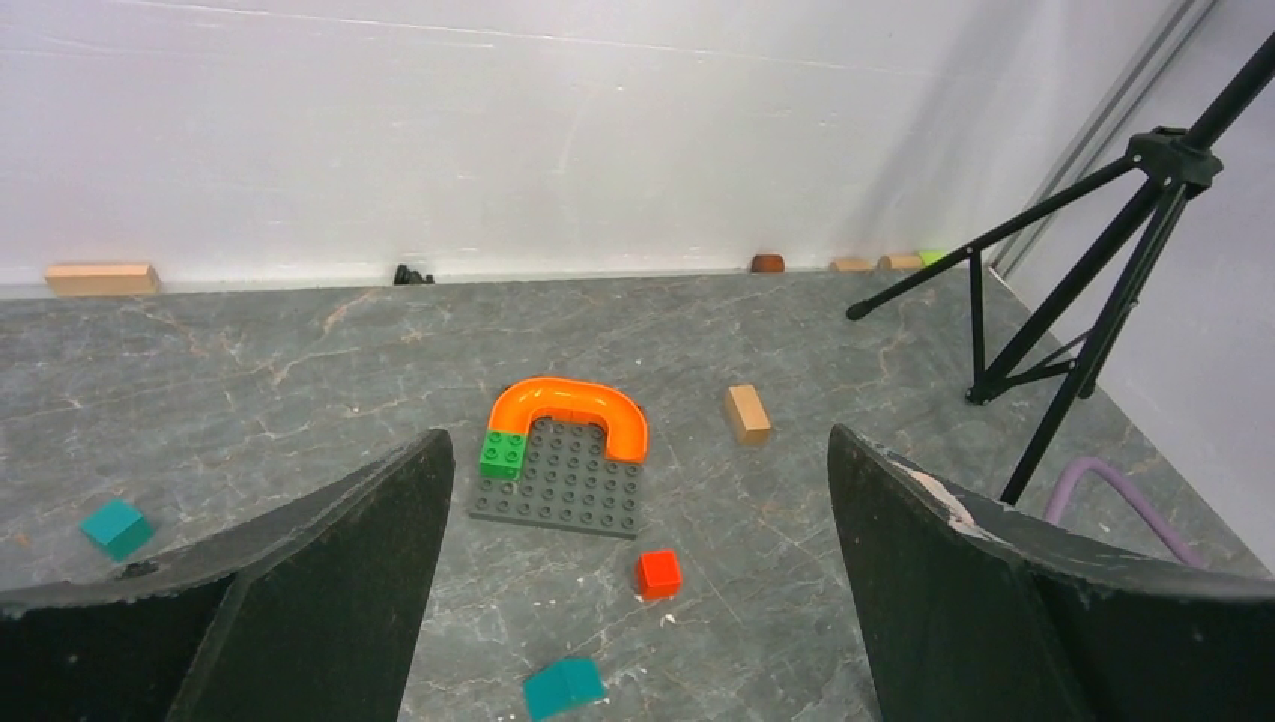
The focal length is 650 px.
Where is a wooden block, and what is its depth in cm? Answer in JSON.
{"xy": [746, 412], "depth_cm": 57.9}
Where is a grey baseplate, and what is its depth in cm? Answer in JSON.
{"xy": [573, 495], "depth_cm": 50.5}
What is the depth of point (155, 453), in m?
0.473
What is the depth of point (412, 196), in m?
0.608
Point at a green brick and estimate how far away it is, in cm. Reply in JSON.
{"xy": [507, 444], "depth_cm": 50.3}
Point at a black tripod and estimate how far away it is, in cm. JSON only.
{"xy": [1170, 154], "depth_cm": 46.5}
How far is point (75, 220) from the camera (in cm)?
54.2
